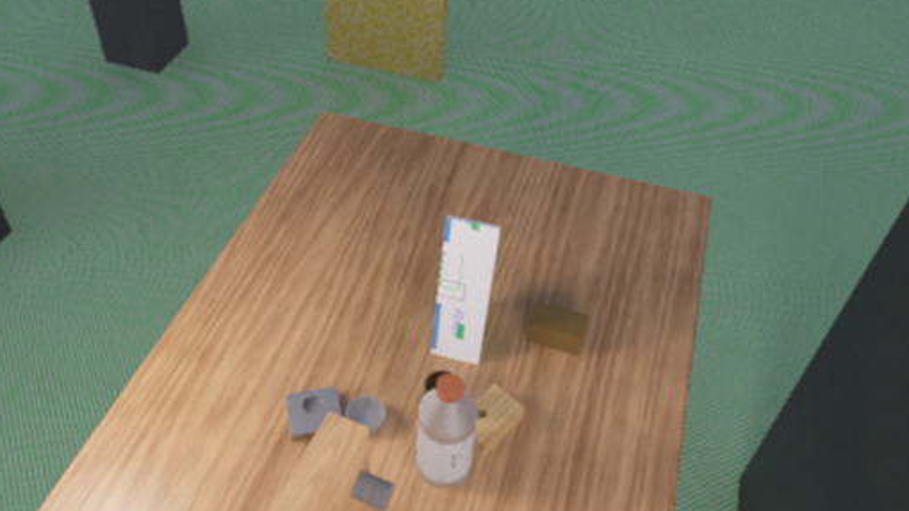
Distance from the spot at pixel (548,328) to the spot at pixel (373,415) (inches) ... 10.4 in
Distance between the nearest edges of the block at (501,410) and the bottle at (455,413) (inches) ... 0.3 in
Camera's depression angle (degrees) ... 46°
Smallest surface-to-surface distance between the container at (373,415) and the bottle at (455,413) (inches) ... 2.1 in
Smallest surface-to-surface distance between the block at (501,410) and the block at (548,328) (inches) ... 4.1 in
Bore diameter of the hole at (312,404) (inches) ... 1.1 in
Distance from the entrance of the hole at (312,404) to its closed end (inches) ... 0.4 in
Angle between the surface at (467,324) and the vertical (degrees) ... 12°
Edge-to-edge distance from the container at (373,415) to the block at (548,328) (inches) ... 9.0 in
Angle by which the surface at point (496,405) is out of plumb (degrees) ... 89°
